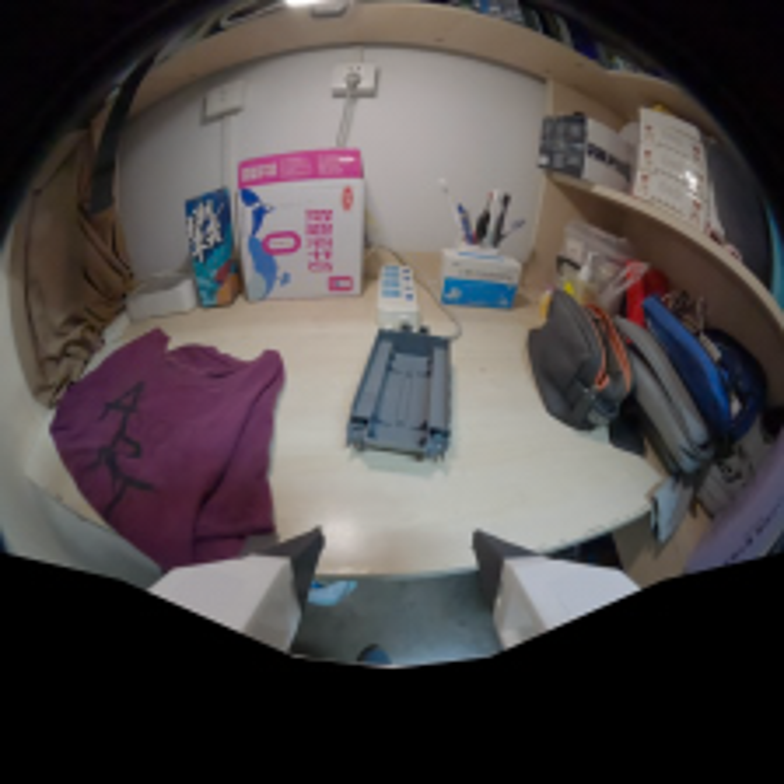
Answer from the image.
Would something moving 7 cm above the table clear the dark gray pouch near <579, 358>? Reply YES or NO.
NO.
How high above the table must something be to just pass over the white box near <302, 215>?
26.5 cm.
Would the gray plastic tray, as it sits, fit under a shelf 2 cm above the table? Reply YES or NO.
NO.
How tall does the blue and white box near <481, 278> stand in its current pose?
9.9 cm.
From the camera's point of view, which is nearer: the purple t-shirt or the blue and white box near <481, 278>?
The purple t-shirt.
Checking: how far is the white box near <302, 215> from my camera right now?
42.8 cm.
